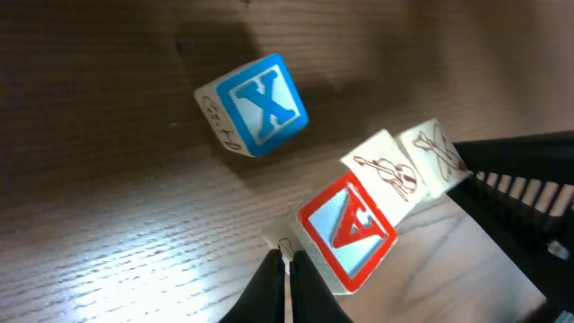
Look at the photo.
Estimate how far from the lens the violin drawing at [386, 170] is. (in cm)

11.2 cm.

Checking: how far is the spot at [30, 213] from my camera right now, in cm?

10.1 cm.

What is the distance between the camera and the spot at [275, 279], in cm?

7.3 cm.

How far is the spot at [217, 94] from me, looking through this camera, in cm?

10.0 cm.

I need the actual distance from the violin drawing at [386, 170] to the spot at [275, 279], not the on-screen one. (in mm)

62 mm.

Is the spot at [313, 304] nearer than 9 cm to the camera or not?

Yep.

